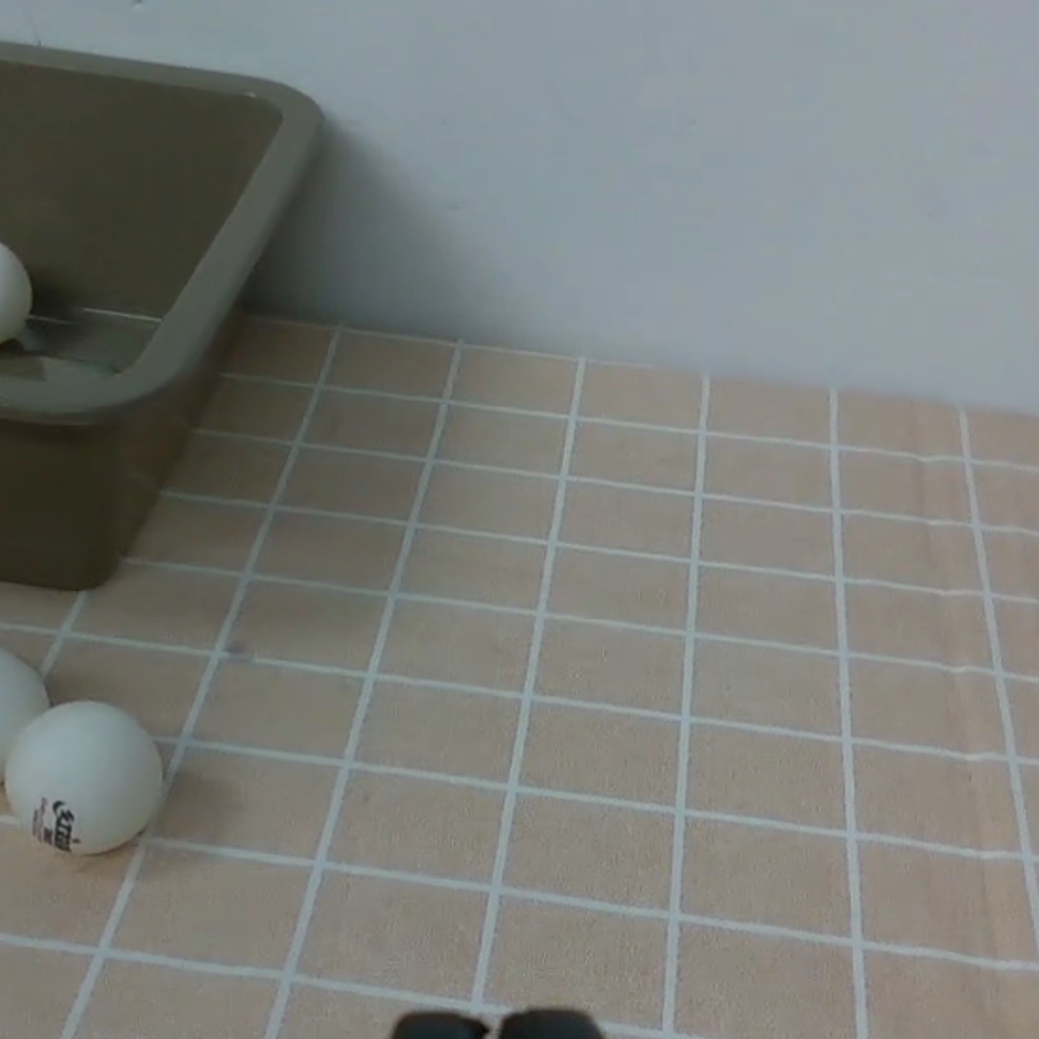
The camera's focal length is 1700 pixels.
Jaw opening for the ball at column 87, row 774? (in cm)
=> 3.8
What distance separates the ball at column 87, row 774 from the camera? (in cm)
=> 43.6
